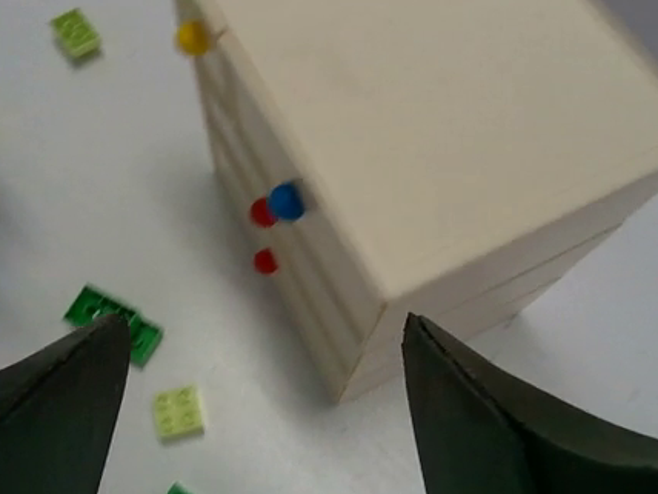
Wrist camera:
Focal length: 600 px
Is the blue knob @ (x=285, y=205) inside the sphere of radius 60 mm centered on the gripper fingertips? No
Assuming the fingertips can cover 400 mm in a straight line, is the yellow knob @ (x=192, y=37) close enough for them to reach? Yes
